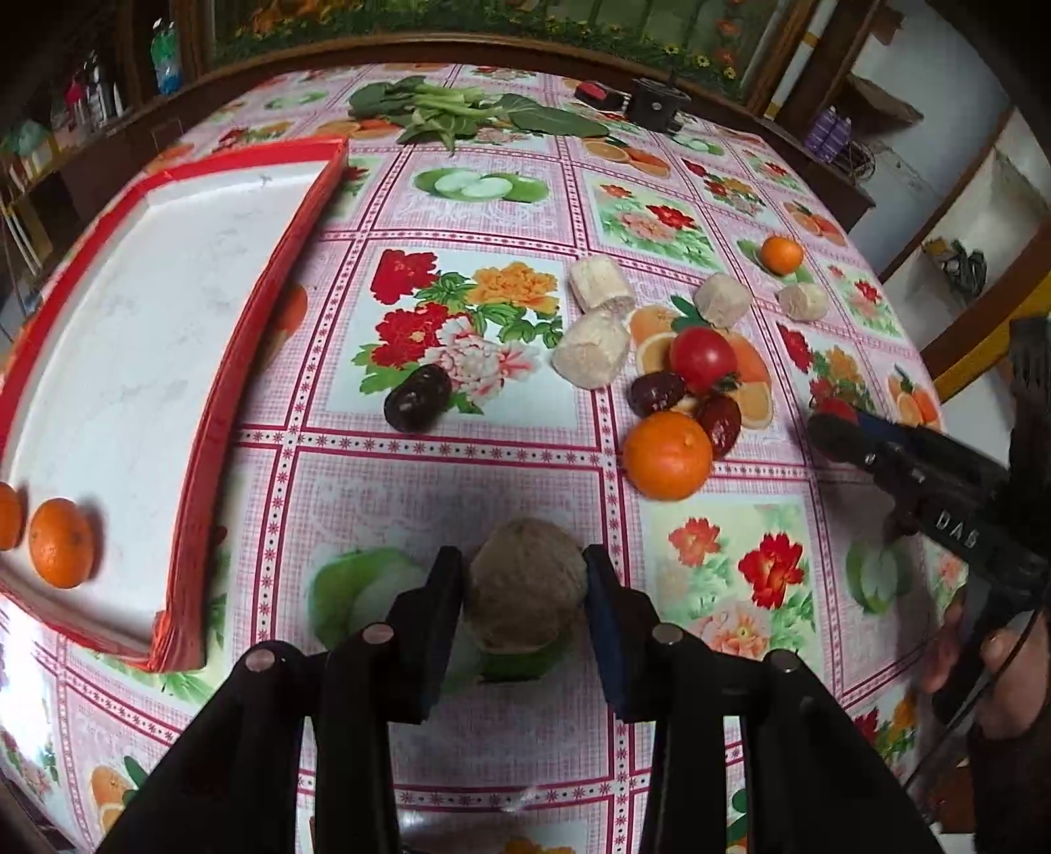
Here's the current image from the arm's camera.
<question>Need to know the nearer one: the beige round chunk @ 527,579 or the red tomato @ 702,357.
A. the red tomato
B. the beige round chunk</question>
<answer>B. the beige round chunk</answer>
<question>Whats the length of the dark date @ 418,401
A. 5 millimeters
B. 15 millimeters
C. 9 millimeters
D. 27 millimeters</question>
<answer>D. 27 millimeters</answer>
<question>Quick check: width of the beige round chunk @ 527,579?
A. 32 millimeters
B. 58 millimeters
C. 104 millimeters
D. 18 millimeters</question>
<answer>A. 32 millimeters</answer>
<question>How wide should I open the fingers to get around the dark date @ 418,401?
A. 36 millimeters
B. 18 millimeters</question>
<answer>B. 18 millimeters</answer>
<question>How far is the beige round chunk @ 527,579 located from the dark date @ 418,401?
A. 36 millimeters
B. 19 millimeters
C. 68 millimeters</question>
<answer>C. 68 millimeters</answer>
